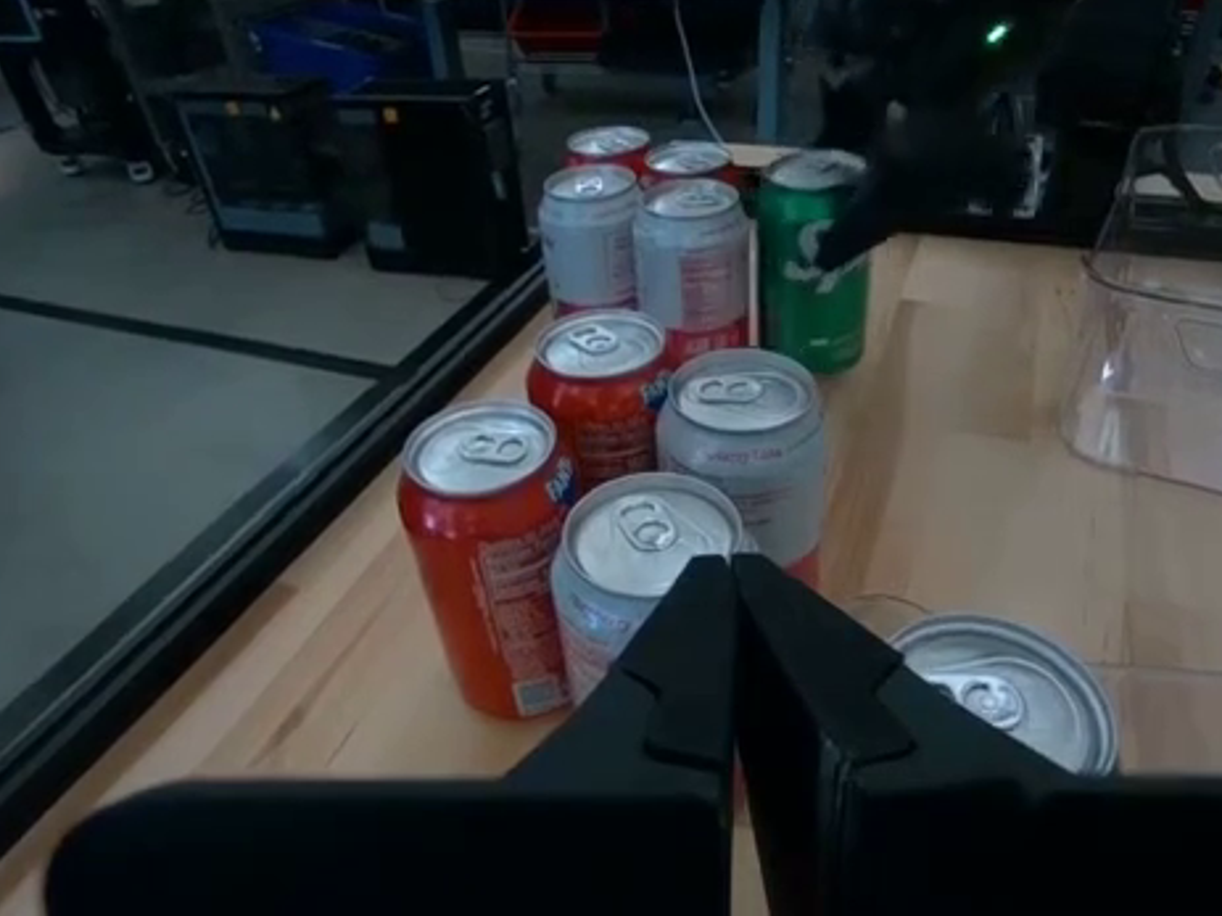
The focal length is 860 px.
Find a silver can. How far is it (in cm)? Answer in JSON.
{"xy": [653, 521], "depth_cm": 26.5}
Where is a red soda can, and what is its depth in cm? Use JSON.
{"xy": [600, 146], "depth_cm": 55.1}
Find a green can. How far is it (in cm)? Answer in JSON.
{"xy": [811, 304], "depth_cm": 50.2}
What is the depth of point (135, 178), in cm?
369.7
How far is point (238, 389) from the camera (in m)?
2.242
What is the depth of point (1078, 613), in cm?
37.6
